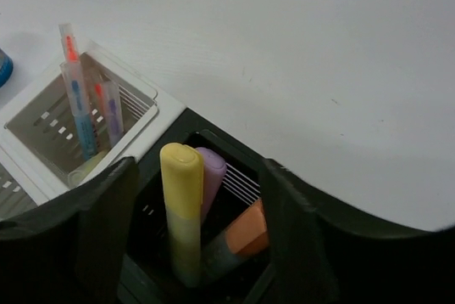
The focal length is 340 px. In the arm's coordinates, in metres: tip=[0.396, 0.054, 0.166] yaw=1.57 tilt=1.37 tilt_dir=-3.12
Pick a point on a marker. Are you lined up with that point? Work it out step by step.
Marker: pixel (243, 239)
Spot straight below the gripper: (205, 187)
Offset right in the image ≈ 0.018 m
Offset up in the image ≈ -0.022 m
Image right, in the arm's axes = (cos(yaw), sin(yaw)) = (cos(1.57), sin(1.57)) = (0.001, 1.000)
Image up, in the arm's axes = (-sin(yaw), cos(yaw)) = (-1.000, 0.001)
Move = offset right * image right + offset up * image up = 0.018 * (0.001, 1.000) + (-0.022) * (-1.000, 0.001) = (0.022, 0.018) m
New position = tip + move = (0.396, 0.054) + (0.022, 0.018) = (0.418, 0.072) m
Distance to move = sqrt(0.022^2 + 0.018^2) = 0.028 m
Lined up (within 0.02 m)? 0.028 >= 0.02, so no
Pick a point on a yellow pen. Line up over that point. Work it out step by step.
Yellow pen: pixel (180, 161)
Spot straight below the gripper: (205, 187)
Offset right in the image ≈ -0.010 m
Offset up in the image ≈ 0.009 m
Image right, in the arm's axes = (cos(yaw), sin(yaw)) = (cos(1.57), sin(1.57)) = (0.001, 1.000)
Image up, in the arm's axes = (-sin(yaw), cos(yaw)) = (-1.000, 0.001)
Move = offset right * image right + offset up * image up = -0.010 * (0.001, 1.000) + 0.009 * (-1.000, 0.001) = (-0.009, -0.010) m
New position = tip + move = (0.396, 0.054) + (-0.009, -0.010) = (0.387, 0.044) m
Distance to move = sqrt((-0.009)^2 + (-0.010)^2) = 0.013 m
Lined up to begin with (within 0.02 m)? 0.013 < 0.02, so yes
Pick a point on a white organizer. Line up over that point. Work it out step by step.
White organizer: pixel (13, 166)
Spot straight below the gripper: (205, 187)
Offset right in the image ≈ -0.120 m
Offset up in the image ≈ 0.020 m
Image right, in the arm's axes = (cos(yaw), sin(yaw)) = (cos(1.57), sin(1.57)) = (0.001, 1.000)
Image up, in the arm's axes = (-sin(yaw), cos(yaw)) = (-1.000, 0.001)
Move = offset right * image right + offset up * image up = -0.120 * (0.001, 1.000) + 0.020 * (-1.000, 0.001) = (-0.020, -0.120) m
New position = tip + move = (0.396, 0.054) + (-0.020, -0.120) = (0.376, -0.066) m
Distance to move = sqrt((-0.020)^2 + (-0.120)^2) = 0.122 m
Lined up to begin with (within 0.02 m)? 0.122 >= 0.02, so no
